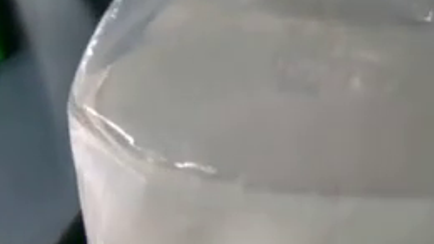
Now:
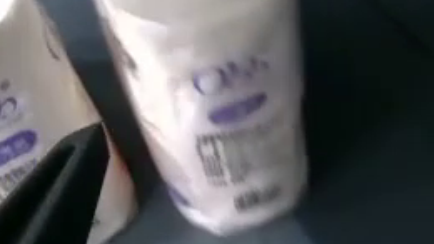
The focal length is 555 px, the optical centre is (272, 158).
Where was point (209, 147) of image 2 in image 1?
out of view
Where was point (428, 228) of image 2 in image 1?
out of view
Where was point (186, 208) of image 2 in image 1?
out of view
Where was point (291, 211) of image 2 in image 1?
out of view
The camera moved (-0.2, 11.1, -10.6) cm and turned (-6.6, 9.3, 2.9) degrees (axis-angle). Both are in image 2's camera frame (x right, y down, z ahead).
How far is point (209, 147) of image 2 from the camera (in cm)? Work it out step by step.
Match in image 1: out of view, so can't triangulate
Depth by eye: about 22.9 cm
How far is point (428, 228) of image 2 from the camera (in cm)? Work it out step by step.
Match in image 1: out of view, so can't triangulate
Depth by eye: about 29.3 cm
